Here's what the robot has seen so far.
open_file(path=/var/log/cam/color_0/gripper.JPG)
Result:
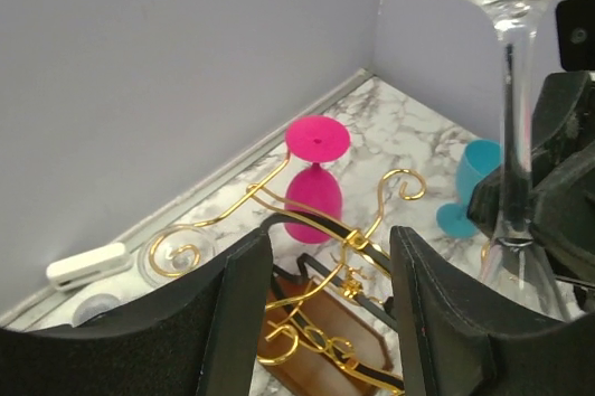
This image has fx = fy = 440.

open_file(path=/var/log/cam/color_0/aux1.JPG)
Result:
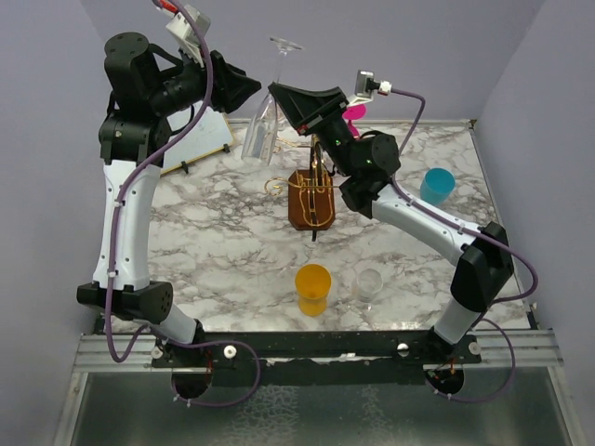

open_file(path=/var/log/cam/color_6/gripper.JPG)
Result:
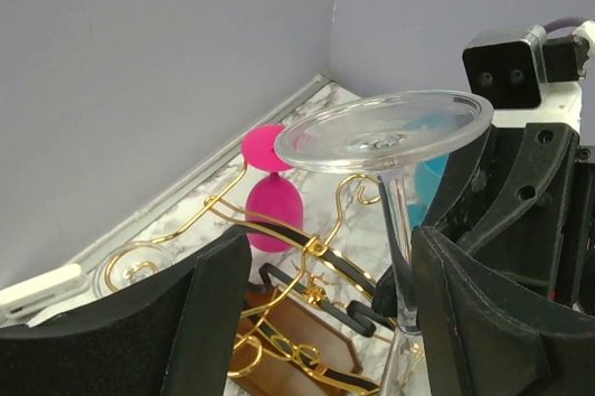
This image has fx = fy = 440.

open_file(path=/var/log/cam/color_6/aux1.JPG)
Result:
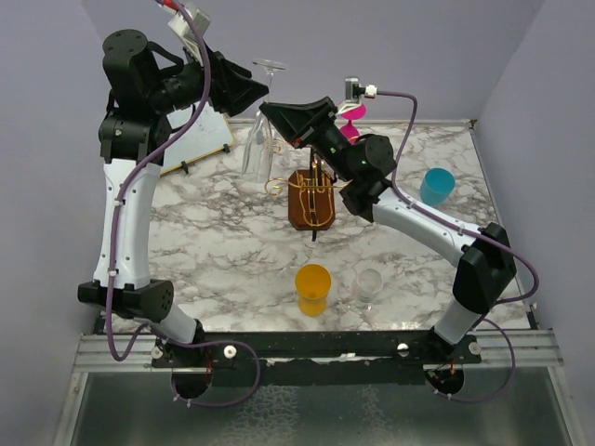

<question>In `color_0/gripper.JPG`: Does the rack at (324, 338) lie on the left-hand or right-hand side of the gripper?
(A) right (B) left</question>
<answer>B</answer>
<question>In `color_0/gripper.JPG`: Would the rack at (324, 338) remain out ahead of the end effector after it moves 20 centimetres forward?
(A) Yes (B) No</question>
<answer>B</answer>
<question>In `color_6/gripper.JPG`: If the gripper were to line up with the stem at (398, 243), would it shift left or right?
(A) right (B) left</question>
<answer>A</answer>
